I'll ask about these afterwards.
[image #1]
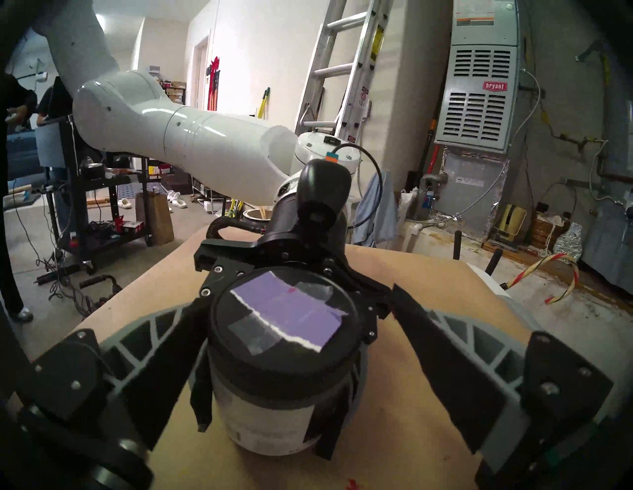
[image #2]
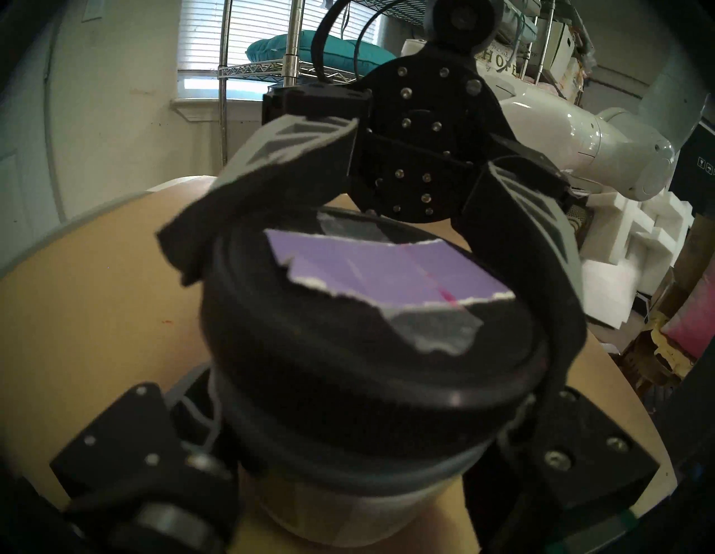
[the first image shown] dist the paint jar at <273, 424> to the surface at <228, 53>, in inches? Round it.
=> I get 145 in.
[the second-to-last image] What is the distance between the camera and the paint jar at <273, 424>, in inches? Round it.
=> It's roughly 4 in from the lens.
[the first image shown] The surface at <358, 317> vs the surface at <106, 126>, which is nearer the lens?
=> The closer one is the surface at <358, 317>.
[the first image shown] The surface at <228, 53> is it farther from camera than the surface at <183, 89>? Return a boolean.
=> False
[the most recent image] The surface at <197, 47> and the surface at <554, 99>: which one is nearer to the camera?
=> Should be the surface at <554, 99>.
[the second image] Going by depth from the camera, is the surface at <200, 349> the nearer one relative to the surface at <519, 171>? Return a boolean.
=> False
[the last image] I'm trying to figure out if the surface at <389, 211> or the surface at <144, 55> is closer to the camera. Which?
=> It looks like the surface at <389, 211> is nearer.
